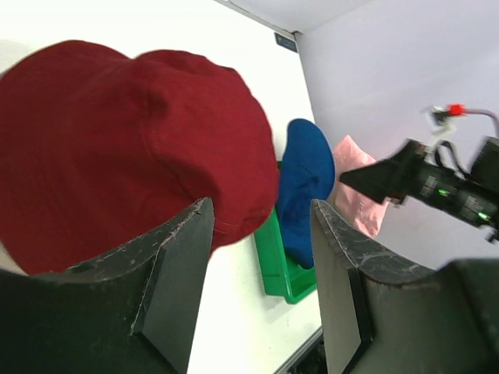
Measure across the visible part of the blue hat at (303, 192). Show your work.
True size ~ 25.9 cm
Endpoints: (292, 257), (316, 126)
Size in the image = sqrt((316 - 292)**2 + (257 - 126)**2) = 133 px
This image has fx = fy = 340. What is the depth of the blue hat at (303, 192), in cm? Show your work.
Depth = focal length * true size / size in the image = 340 * 25.9 / 133 = 66.2 cm
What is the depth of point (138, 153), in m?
0.21
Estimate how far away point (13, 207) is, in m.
0.23
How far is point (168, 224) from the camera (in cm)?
11.1
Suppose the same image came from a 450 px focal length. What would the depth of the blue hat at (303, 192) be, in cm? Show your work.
Depth = focal length * true size / size in the image = 450 * 25.9 / 133 = 87.6 cm
